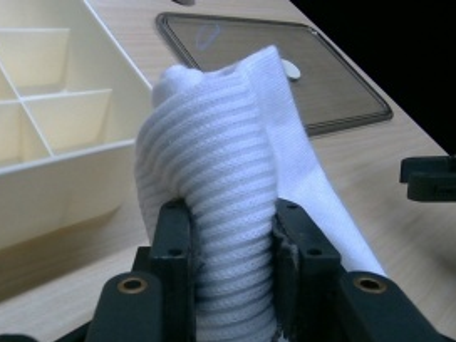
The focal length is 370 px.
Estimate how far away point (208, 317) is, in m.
0.089
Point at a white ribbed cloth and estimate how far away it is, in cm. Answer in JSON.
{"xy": [225, 155], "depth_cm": 9.1}
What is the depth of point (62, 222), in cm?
20.9
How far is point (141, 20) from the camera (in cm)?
40.0
